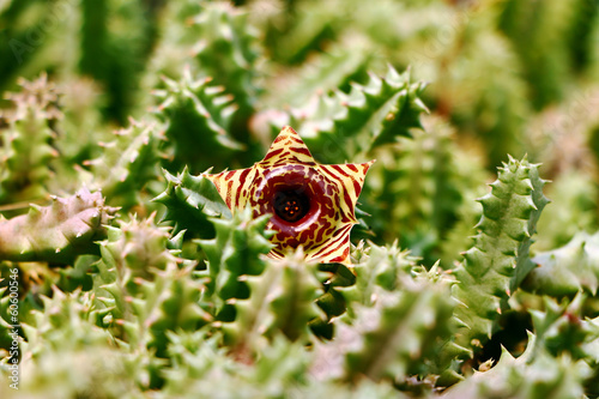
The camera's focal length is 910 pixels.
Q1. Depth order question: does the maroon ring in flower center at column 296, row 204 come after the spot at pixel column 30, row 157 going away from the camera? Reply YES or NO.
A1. NO.

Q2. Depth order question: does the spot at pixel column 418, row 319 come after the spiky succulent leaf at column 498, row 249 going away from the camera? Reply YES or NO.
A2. NO.

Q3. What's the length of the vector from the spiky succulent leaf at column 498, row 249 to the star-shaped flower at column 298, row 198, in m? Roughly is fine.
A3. About 0.06 m.

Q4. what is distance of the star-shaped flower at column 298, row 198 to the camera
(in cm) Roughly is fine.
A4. About 24 cm.

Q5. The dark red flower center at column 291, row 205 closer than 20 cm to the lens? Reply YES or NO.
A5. NO.

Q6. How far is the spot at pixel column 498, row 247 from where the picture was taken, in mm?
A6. About 248 mm.

